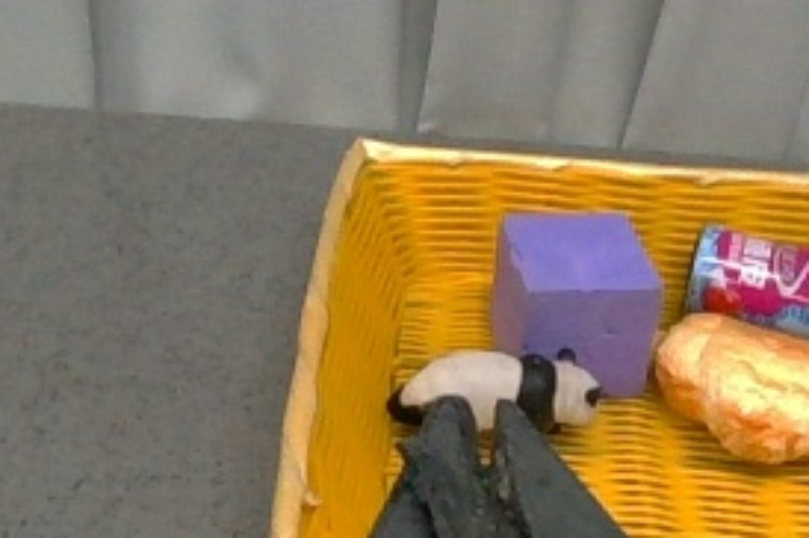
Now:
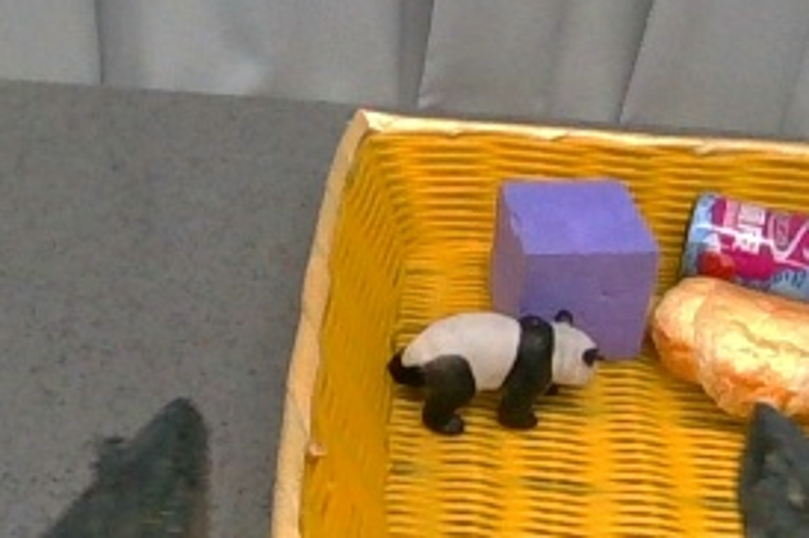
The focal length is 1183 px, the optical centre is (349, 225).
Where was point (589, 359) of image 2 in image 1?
[591, 398]
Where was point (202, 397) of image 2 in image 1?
[196, 435]
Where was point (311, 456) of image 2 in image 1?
[307, 506]
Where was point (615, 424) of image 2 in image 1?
[618, 464]
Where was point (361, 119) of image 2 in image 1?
[360, 148]
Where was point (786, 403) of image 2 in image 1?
[794, 445]
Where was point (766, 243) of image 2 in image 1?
[772, 278]
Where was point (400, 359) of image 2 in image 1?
[398, 397]
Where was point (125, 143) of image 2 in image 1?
[120, 169]
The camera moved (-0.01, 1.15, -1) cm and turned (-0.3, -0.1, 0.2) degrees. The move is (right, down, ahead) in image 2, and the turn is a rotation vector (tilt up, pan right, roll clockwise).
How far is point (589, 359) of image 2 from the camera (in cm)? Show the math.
In image 1: (591, 398)
Lens distortion: small
Corrected for the turn = (591, 398) rotated by (0.3, 0.1, -0.2) degrees = (594, 391)
Disparity in y = 391 − 359 = 32 px
Pixels from centre = 391 − 225 = 166 px
Depth = (focal length × move down − pixels from centre × move ahead) ÷ disparity = (1183 × 1.15 − 166 × (-1)) ÷ 32 = (1360.45 − (-166)) ÷ 32 = 1526.45 ÷ 32 = 47.7 cm
